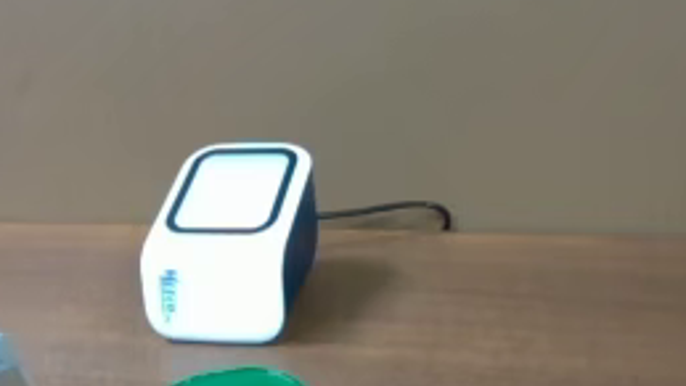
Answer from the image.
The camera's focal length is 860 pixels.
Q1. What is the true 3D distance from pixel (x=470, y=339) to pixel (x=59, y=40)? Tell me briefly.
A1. About 39.6 cm, straight-line.

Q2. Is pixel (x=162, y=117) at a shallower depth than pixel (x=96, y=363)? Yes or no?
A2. No.

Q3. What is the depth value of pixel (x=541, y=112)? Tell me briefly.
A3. Maybe 60.1 cm.

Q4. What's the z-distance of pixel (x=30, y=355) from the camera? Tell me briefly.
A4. 53.0 cm.

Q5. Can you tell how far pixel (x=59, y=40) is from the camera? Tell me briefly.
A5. Approximately 67.5 cm.

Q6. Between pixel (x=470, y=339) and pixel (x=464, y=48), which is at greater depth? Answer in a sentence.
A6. Pixel (x=464, y=48), it's more distant.

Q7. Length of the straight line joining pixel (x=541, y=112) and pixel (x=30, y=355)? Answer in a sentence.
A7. I get 37.3 cm.

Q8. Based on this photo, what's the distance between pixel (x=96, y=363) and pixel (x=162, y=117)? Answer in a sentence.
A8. That's roughly 22.8 cm.

